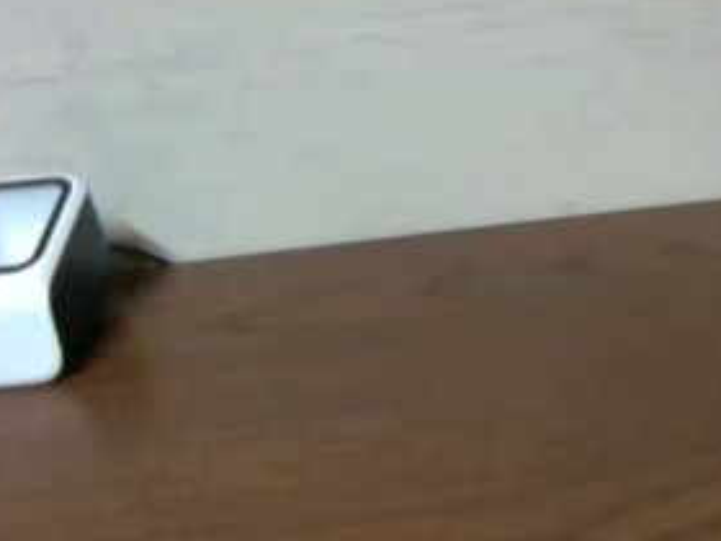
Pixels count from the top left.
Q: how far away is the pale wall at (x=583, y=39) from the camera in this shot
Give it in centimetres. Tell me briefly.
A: I'd say 53.7 centimeters.
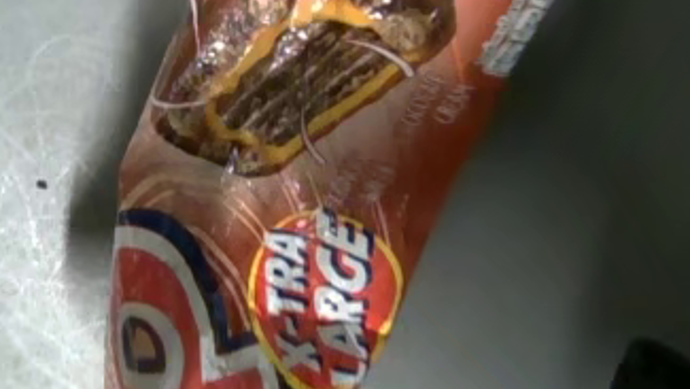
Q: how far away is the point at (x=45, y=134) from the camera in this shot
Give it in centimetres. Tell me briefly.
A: I'd say 10.9 centimeters.
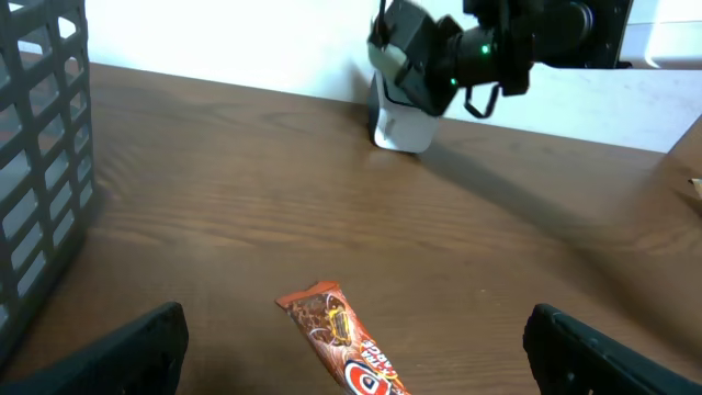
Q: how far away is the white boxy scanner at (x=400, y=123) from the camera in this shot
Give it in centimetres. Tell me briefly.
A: I'd say 49.5 centimeters.
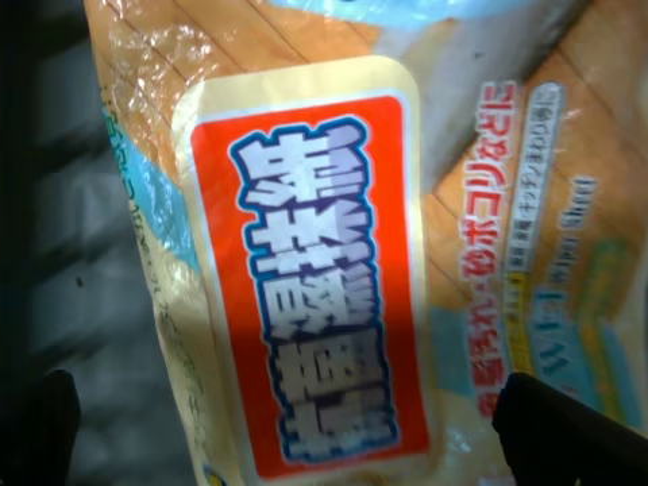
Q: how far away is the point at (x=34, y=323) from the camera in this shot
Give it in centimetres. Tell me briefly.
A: I'd say 13.8 centimeters.
